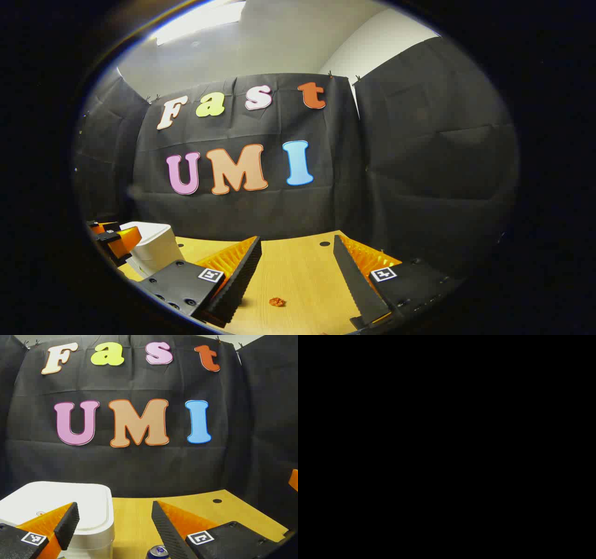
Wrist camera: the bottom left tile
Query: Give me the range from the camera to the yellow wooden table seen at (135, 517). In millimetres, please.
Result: About 580 mm
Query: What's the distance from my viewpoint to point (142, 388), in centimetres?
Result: About 79.4 cm
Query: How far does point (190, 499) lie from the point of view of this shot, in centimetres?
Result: About 75.3 cm
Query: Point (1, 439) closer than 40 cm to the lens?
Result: No
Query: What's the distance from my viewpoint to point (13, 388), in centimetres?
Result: About 63.4 cm
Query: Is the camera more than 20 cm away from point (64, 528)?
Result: No
